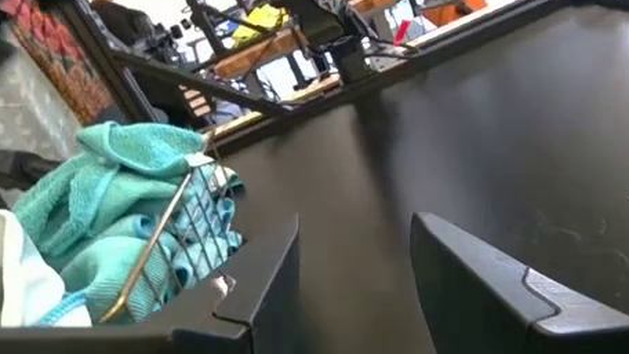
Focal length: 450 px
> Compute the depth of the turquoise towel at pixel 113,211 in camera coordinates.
31.1 centimeters
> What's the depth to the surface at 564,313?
6.1 centimeters
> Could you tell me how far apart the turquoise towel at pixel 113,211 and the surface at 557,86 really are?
45.2 centimeters
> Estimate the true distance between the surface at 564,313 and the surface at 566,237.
27.0 centimeters
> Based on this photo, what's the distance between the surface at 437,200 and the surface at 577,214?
11.5 centimeters
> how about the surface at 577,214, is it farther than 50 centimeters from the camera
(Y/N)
N
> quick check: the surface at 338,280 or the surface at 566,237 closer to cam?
The surface at 566,237
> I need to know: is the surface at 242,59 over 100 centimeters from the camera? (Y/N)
Y
